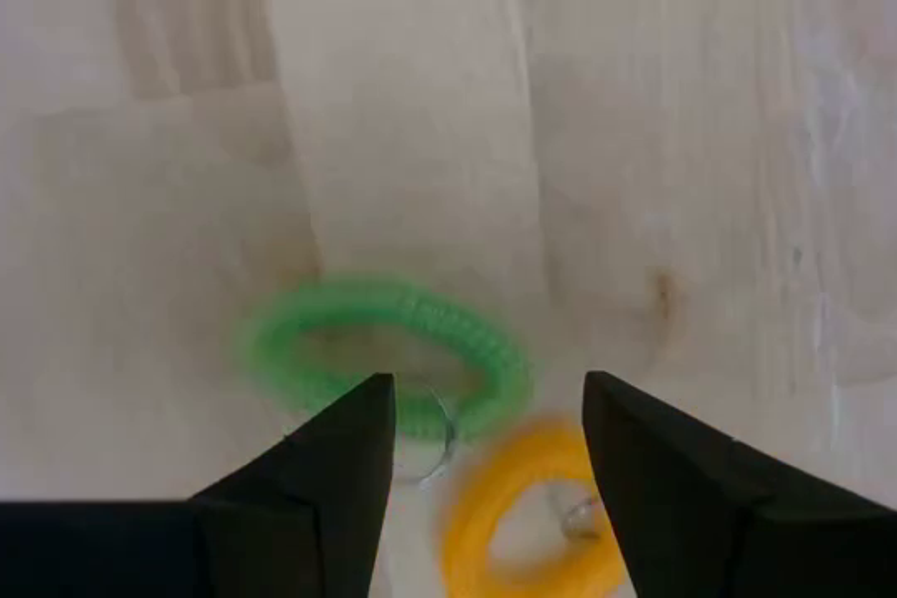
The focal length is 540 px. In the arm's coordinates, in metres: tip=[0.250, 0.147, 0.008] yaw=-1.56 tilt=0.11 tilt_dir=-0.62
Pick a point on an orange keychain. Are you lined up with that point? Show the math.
Orange keychain: pixel (540, 457)
Going straight down, the gripper lands at: (481, 378)
Offset right in the image ≈ 0.014 m
Offset up in the image ≈ -0.020 m
Image right, in the arm's axes = (cos(yaw), sin(yaw)) = (cos(-1.56), sin(-1.56)) = (0.011, -1.000)
Image up, in the arm's axes = (-sin(yaw), cos(yaw)) = (1.000, 0.011)
Move = offset right × image right + offset up × image up = 0.014 × (0.011, -1.000) + (-0.020) × (1.000, 0.011) = (-0.020, -0.014) m
New position = tip + move = (0.250, 0.147) + (-0.020, -0.014) = (0.230, 0.133) m
Length of the move = √((-0.020)² + (-0.014)²) = 0.024 m
Lined up (within 0.02 m)? 0.024 ≥ 0.02, so no
